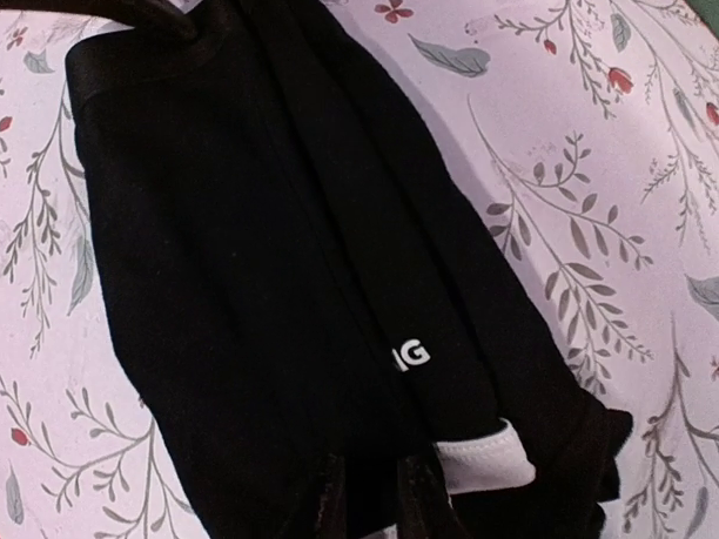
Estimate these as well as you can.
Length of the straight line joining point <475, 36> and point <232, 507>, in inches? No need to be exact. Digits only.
7
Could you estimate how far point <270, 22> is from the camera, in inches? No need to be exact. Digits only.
4
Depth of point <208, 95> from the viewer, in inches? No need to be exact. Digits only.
4
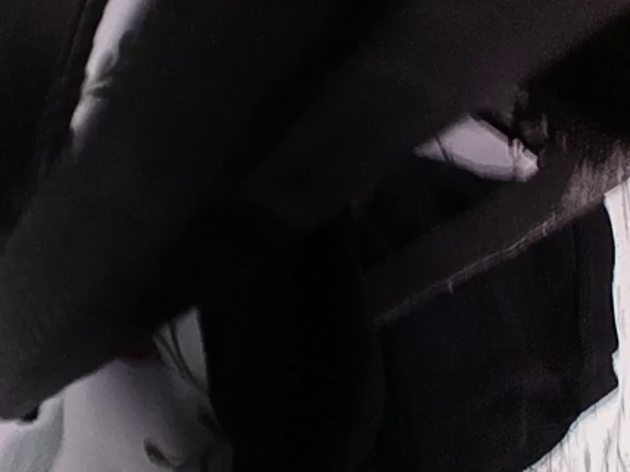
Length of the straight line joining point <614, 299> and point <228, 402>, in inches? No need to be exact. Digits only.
8
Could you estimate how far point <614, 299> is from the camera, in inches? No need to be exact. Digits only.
9
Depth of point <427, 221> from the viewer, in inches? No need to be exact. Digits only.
5
